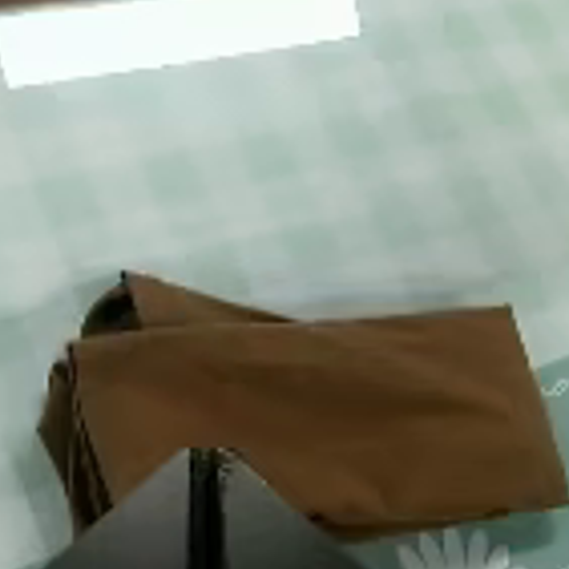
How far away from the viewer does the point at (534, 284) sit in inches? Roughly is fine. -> Roughly 29 inches from the viewpoint.
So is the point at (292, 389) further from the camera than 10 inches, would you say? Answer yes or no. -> yes
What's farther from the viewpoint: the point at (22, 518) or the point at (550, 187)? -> The point at (550, 187) lies farther out.
